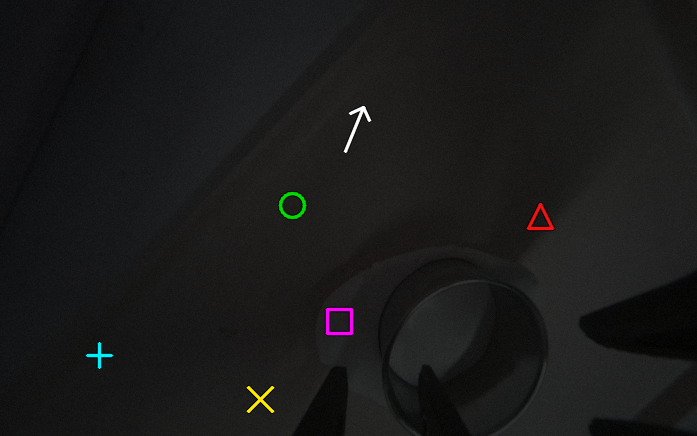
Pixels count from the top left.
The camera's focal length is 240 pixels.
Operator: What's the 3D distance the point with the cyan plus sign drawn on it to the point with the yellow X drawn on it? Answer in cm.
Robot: About 7.9 centimeters, straight-line.
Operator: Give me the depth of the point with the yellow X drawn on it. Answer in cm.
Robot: Somewhere near 13.3 centimeters.
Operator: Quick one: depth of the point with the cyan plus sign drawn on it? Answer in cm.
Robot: 11.8 centimeters or so.
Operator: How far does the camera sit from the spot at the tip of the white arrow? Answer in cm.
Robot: The spot at the tip of the white arrow sits about 11.0 centimeters away.
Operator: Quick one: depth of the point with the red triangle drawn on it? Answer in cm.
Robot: Its depth is about 12.8 centimeters.
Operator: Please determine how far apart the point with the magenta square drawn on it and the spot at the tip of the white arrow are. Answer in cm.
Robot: Best guess: 9.3 centimeters.
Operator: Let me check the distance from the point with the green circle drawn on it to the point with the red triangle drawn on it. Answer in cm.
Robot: Roughly 12.7 centimeters.
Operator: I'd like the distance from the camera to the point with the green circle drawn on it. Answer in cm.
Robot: It's about 11.5 centimeters away.
